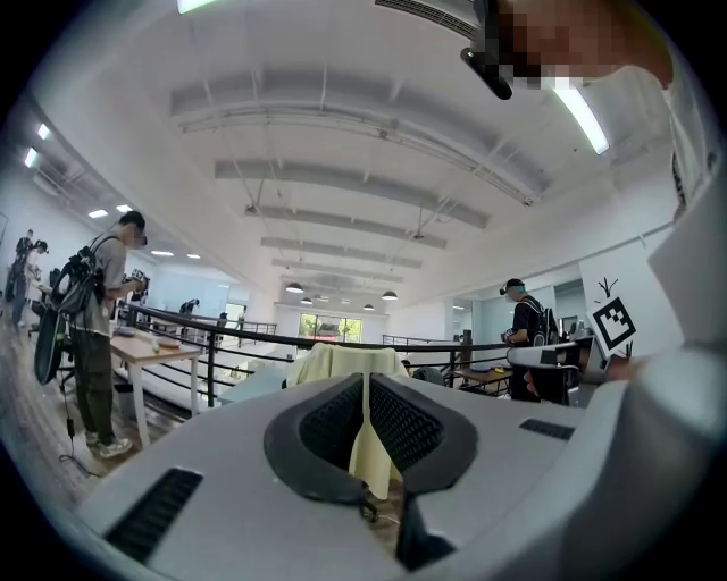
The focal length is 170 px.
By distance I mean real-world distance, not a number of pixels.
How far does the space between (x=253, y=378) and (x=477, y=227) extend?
4482 mm

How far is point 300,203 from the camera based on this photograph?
3.546m

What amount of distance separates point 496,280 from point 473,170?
2.283 metres

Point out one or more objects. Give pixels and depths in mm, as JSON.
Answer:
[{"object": "garment", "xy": [342, 364], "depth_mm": 506}]

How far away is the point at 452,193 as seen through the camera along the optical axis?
273.7cm

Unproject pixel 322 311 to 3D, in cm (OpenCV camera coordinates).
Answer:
(-170.9, 83.3, 654.2)

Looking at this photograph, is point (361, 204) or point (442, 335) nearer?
point (361, 204)

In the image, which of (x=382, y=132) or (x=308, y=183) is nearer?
(x=382, y=132)

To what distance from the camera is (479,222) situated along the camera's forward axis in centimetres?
325.3

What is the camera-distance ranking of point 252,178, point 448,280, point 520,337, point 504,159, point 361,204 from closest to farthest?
1. point 520,337
2. point 504,159
3. point 252,178
4. point 361,204
5. point 448,280

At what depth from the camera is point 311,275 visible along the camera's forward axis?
662.8 cm

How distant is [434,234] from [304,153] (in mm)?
3519

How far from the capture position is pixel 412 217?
3.760m

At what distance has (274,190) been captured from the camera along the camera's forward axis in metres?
3.046

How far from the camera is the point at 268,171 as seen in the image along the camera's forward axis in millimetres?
2395

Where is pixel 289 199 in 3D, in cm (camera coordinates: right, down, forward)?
(-171.1, -204.0, 337.8)

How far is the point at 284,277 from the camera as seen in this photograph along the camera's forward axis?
261.71 inches

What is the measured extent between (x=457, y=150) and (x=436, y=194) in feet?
3.963
